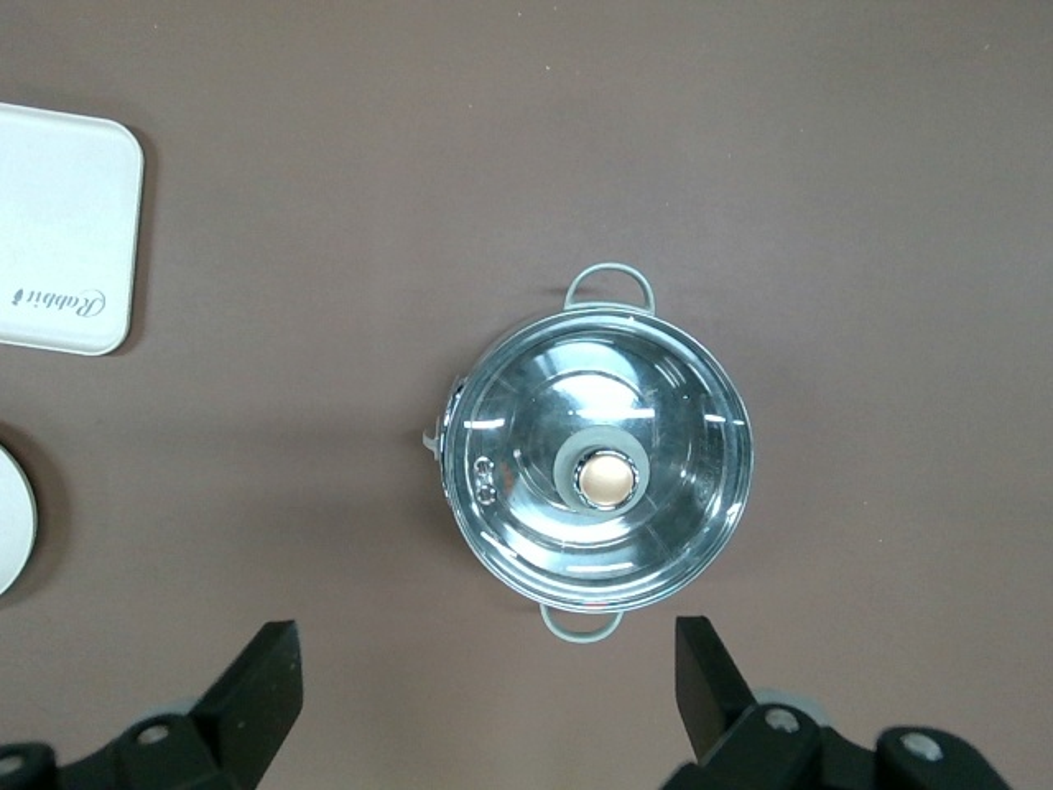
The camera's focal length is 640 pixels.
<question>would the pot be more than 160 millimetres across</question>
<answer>Yep</answer>
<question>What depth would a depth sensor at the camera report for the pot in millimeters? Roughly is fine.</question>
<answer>Approx. 448 millimetres</answer>
